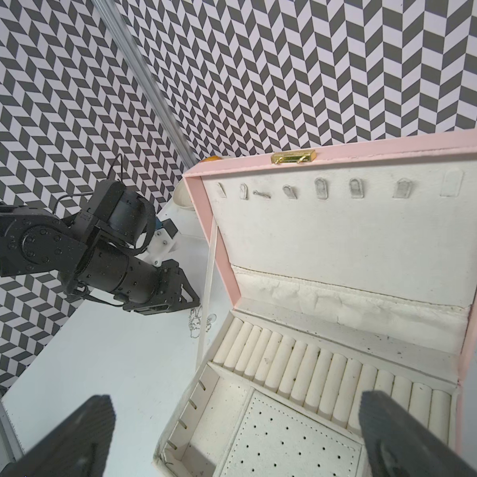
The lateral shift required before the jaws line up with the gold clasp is 0.05m right.
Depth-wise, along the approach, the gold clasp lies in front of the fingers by 0.14m.
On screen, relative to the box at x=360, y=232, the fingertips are lower.
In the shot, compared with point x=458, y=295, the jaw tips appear lower.
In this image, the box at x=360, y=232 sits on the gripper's right.
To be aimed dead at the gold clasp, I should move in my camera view up.
